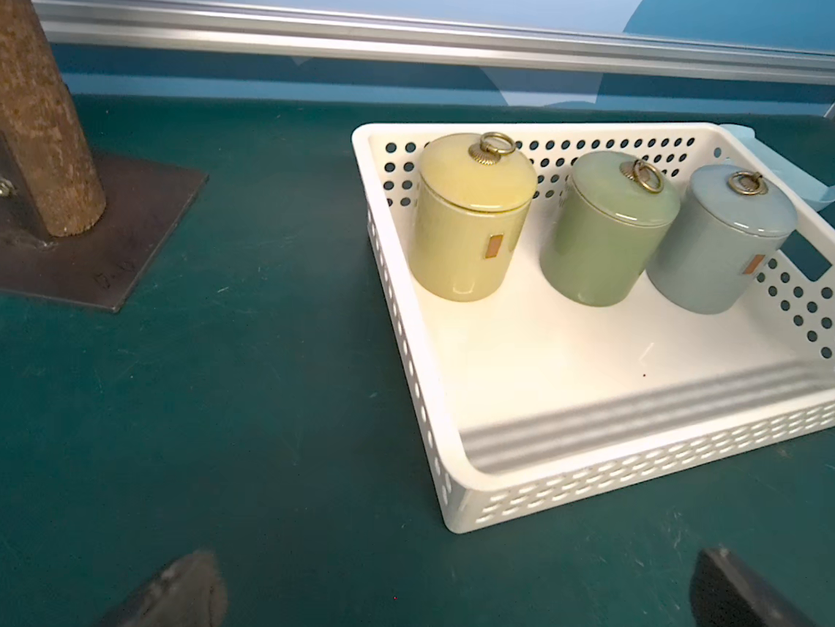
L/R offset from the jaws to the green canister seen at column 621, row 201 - 4.2 in right.
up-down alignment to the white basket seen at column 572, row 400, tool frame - 4.8 in down.
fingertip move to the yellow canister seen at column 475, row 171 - 0.4 in right / 0.2 in up / 9.4 in forward.
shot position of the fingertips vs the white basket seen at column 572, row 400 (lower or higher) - Lower.
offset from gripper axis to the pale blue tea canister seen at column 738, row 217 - 7.6 in right / 1.1 in down.
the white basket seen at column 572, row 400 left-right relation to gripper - Right.
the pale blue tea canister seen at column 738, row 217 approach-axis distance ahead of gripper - 10.1 in.
